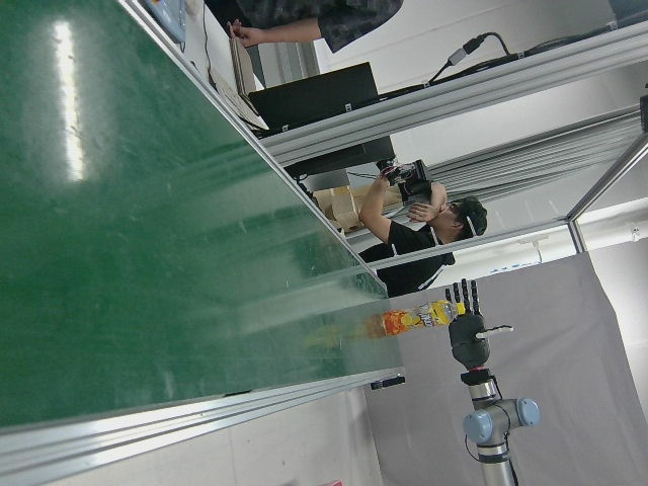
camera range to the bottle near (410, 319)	4.6 feet
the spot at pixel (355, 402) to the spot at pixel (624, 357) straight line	3.0 feet
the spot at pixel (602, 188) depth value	4.5 feet
